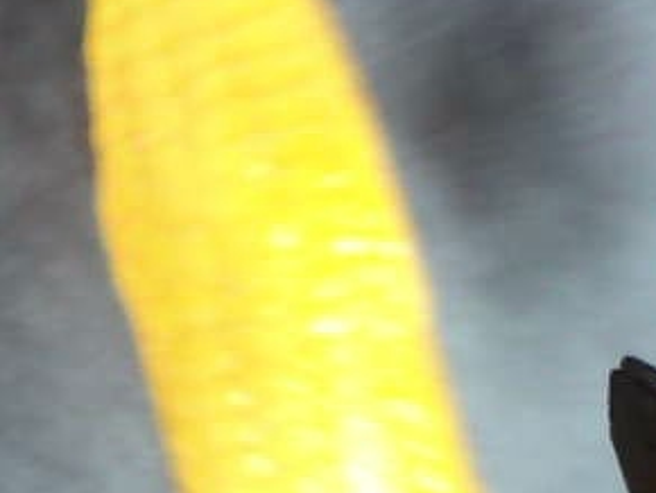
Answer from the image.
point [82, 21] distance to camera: 15.2 cm
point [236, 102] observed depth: 12.4 cm
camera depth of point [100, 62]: 13.2 cm
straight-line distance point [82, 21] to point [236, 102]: 4.2 cm
